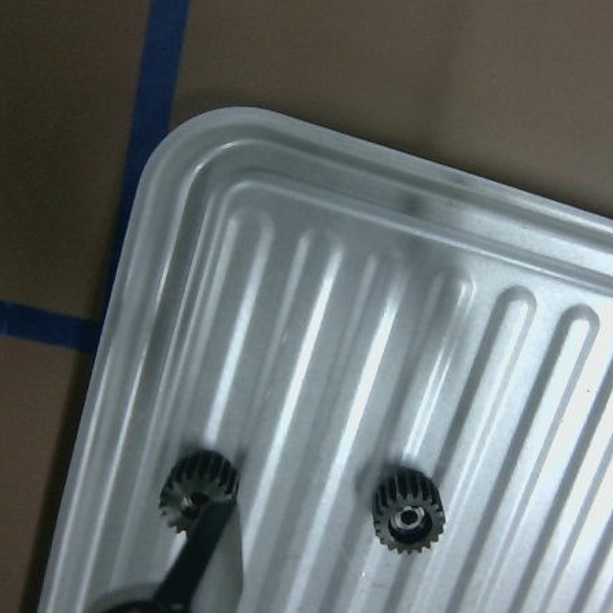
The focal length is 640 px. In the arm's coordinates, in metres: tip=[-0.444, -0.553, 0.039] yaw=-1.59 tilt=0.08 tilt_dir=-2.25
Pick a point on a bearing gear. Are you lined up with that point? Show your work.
Bearing gear: at (409, 510)
Going straight down, the gripper lands at: (410, 449)
Offset right in the image ≈ -0.001 m
Offset up in the image ≈ -0.016 m
Image right, in the arm's axes = (cos(yaw), sin(yaw)) = (cos(-1.59), sin(-1.59)) = (-0.019, -1.000)
Image up, in the arm's axes = (-sin(yaw), cos(yaw)) = (1.000, -0.019)
Move = offset right · image right + offset up · image up = -0.001 · (-0.019, -1.000) + (-0.016) · (1.000, -0.019) = (-0.016, 0.001) m
Goal = tip + move = (-0.444, -0.553) + (-0.016, 0.001) = (-0.460, -0.552) m
Length of the move = √((-0.016)² + 0.001²) = 0.016 m
Lined up (within 0.02 m)? 0.016 < 0.02, so yes
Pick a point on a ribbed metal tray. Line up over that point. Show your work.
Ribbed metal tray: at (339, 307)
Going straight down, the gripper lands at: (410, 449)
Offset right in the image ≈ -0.020 m
Offset up in the image ≈ 0.047 m
Image right, in the arm's axes = (cos(yaw), sin(yaw)) = (cos(-1.59), sin(-1.59)) = (-0.019, -1.000)
Image up, in the arm's axes = (-sin(yaw), cos(yaw)) = (1.000, -0.019)
Move = offset right · image right + offset up · image up = -0.020 · (-0.019, -1.000) + 0.047 · (1.000, -0.019) = (0.047, 0.019) m
Goal = tip + move = (-0.444, -0.553) + (0.047, 0.019) = (-0.397, -0.534) m
Length of the move = √(0.047² + 0.019²) = 0.051 m
Lined up to begin with (within 0.02 m)? 0.051 ≥ 0.02, so no
